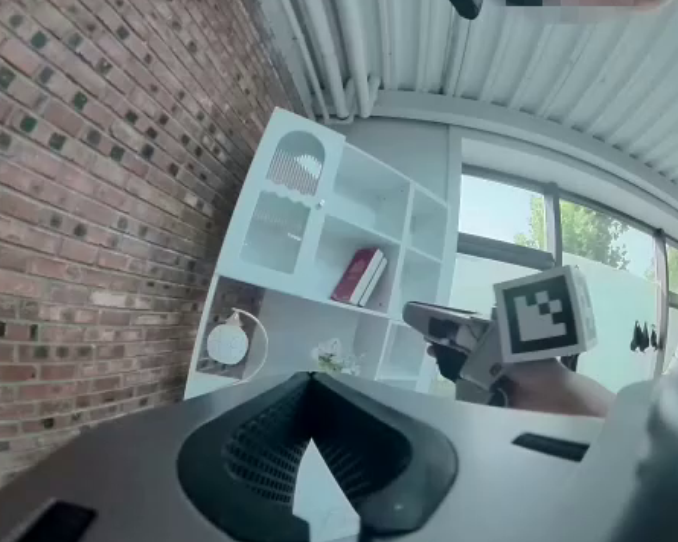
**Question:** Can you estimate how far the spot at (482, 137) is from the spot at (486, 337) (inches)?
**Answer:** roughly 76.1 inches

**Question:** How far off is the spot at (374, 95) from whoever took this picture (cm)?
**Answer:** roughly 140.3 centimetres

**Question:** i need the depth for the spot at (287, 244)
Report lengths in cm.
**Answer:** roughly 75.3 centimetres

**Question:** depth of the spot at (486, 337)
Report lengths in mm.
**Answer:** roughly 173 millimetres

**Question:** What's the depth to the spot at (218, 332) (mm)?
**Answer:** roughly 658 millimetres

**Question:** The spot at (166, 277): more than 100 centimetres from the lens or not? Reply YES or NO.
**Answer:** NO

